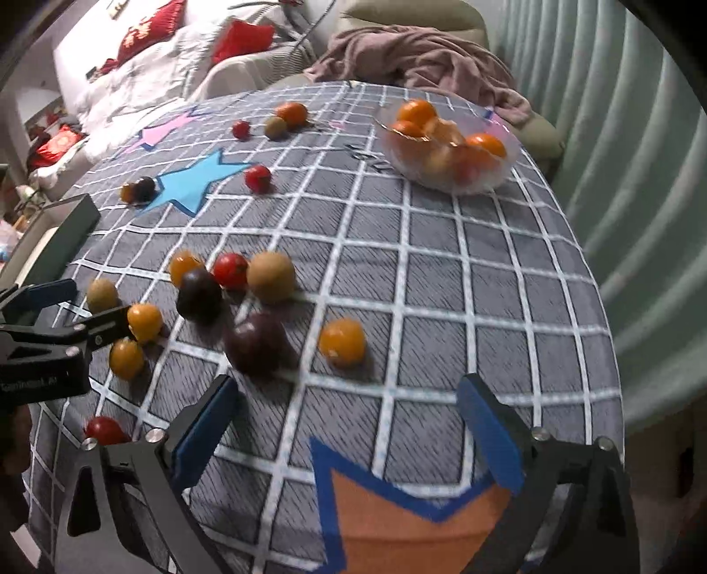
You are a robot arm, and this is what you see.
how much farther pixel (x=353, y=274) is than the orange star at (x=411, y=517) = 7 centimetres
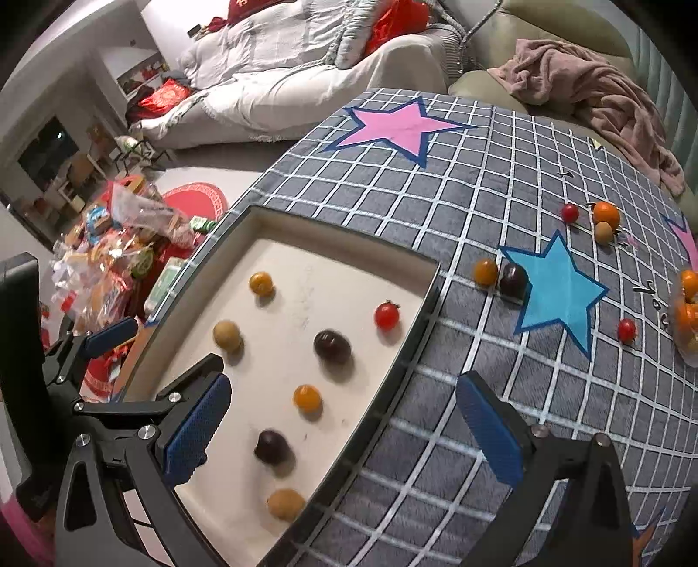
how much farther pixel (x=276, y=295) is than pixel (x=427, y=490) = 10 centimetres
